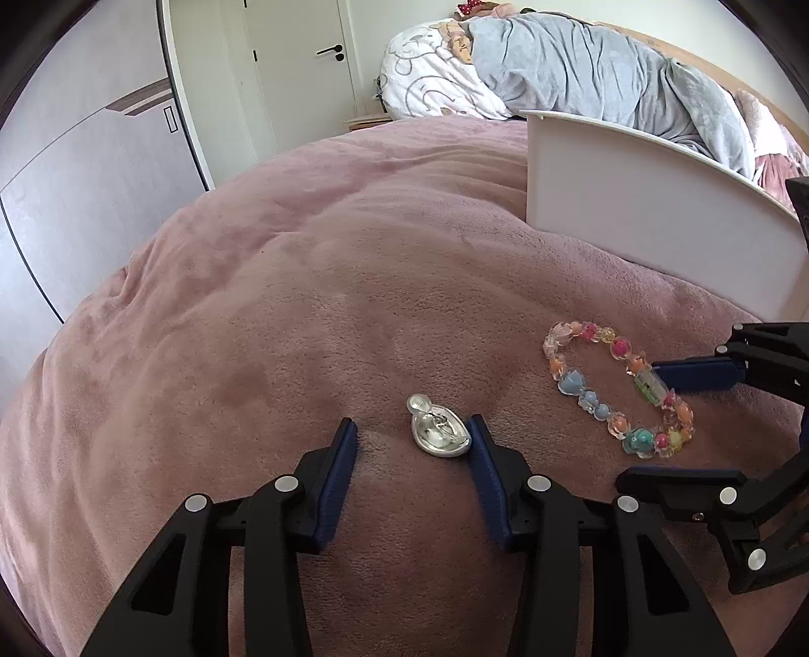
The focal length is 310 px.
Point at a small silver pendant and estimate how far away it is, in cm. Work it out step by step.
Location: (439, 432)
Edge pixels: (423, 449), (447, 408)
Span in pixels = √((447 − 423)² + (449 − 408)²) = 48 px
Real span ≈ 1.7 cm
Distance from the camera = focal length × real span / span in pixels = 310 × 1.7 / 48 = 11.0 cm
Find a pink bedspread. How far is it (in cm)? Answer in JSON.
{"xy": [369, 268], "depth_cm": 17.2}
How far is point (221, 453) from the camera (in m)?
0.10
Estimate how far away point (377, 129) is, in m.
0.45
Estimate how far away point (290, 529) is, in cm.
6.3
